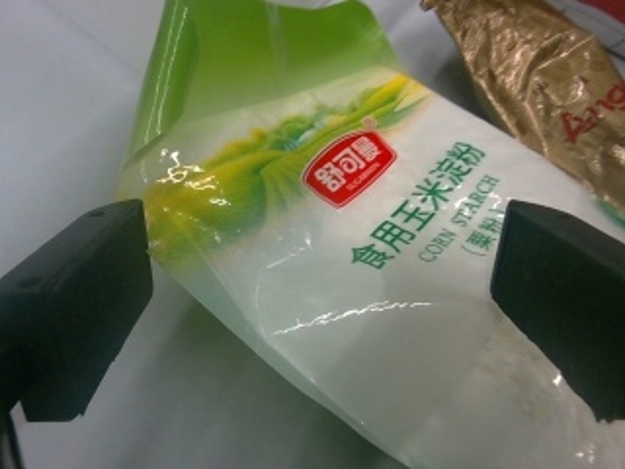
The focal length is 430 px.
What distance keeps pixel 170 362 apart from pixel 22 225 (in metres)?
0.059

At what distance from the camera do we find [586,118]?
18.4 cm

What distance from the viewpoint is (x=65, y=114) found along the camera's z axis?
0.459 ft

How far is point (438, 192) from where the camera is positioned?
0.441 feet

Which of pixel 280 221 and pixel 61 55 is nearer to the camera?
pixel 280 221

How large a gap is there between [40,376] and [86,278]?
0.055ft

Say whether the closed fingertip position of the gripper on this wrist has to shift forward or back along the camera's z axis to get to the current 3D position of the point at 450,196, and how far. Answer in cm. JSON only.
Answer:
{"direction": "forward", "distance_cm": 2.0}

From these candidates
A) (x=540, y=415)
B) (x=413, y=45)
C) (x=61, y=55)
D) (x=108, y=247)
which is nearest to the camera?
(x=108, y=247)

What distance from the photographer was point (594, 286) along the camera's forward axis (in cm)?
7.5

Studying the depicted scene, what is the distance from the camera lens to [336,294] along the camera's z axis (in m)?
0.104

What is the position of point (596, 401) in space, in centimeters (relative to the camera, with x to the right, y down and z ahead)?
(4.9, 2.9, 7.5)

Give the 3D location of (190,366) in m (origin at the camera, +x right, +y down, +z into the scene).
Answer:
(-0.034, 0.037, 0.116)

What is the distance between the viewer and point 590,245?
79 mm

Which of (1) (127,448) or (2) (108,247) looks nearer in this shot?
(2) (108,247)

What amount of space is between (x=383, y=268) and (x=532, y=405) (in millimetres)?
46

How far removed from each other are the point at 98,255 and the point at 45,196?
68mm

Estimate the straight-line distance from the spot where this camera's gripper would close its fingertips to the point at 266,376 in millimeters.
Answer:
49

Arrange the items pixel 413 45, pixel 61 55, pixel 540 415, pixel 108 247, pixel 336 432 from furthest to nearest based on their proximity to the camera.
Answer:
1. pixel 413 45
2. pixel 61 55
3. pixel 336 432
4. pixel 540 415
5. pixel 108 247

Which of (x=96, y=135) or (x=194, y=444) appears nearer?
(x=194, y=444)

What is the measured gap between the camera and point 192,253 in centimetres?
10.3

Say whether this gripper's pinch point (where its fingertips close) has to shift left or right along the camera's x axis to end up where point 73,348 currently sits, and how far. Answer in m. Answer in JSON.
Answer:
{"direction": "left", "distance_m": 0.039}

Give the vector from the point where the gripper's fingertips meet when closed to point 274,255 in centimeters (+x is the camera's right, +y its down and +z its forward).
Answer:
(-1.0, 1.0, 0.0)

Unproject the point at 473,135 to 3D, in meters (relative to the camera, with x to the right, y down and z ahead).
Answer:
(0.055, -0.034, 0.147)

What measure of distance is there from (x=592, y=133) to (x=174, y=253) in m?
0.178

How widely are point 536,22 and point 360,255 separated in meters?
0.156

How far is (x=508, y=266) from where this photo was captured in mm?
96

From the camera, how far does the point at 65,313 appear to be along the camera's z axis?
2.59 inches
